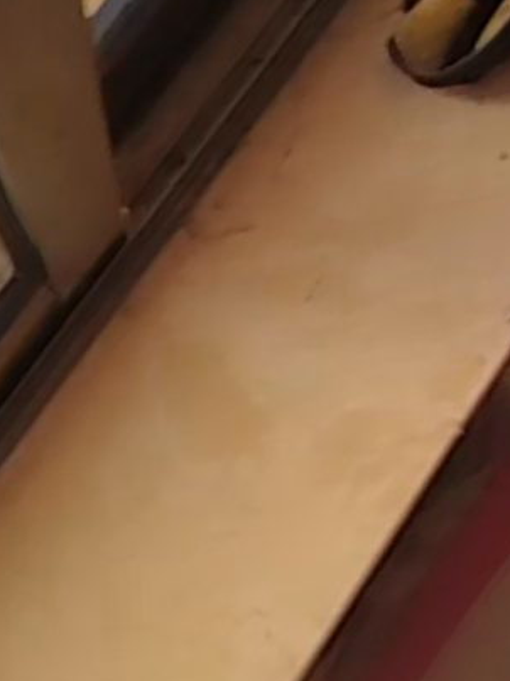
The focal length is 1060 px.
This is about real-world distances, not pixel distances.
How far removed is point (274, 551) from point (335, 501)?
0.034 metres

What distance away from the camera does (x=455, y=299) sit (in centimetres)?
48.7

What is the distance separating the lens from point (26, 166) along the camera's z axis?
49.1cm

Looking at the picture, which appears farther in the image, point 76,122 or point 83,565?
point 76,122

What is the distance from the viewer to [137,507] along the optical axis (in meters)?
0.451

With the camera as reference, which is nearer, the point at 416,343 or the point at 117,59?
the point at 117,59

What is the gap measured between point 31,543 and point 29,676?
0.178 ft

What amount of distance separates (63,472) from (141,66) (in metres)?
0.174

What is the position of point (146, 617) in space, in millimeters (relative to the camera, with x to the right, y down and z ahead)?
(-46, 116, 443)

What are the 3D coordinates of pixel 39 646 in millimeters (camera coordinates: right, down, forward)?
(-90, 127, 438)

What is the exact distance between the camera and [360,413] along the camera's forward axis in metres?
0.471

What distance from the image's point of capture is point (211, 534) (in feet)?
1.482

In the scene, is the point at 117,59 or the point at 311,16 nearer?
the point at 117,59

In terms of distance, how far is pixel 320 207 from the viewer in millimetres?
493

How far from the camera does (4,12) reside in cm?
44.5

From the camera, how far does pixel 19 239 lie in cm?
34.4

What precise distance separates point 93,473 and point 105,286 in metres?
0.082

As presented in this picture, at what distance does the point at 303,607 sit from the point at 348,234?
16.7 centimetres

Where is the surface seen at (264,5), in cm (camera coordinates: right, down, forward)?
(0.4, -15.0, 47.7)

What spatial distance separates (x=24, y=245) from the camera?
0.350 meters

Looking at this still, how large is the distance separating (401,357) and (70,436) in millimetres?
150
